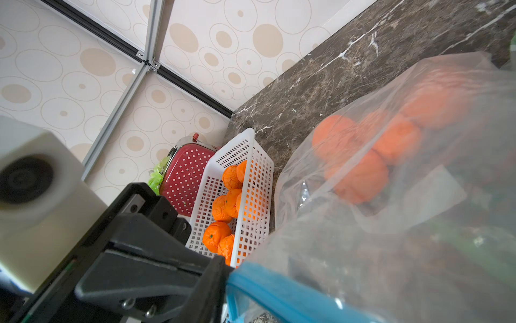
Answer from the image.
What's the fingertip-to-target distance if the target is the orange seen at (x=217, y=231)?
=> 38.0 centimetres
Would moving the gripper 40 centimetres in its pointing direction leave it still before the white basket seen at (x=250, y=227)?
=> no
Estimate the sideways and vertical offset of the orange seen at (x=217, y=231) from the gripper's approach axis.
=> left by 10.0 centimetres, down by 25.7 centimetres
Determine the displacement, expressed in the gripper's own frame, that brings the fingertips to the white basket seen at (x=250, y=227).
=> left by 1.6 centimetres, down by 16.6 centimetres, forward by 18.8 centimetres
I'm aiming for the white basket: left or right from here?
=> left
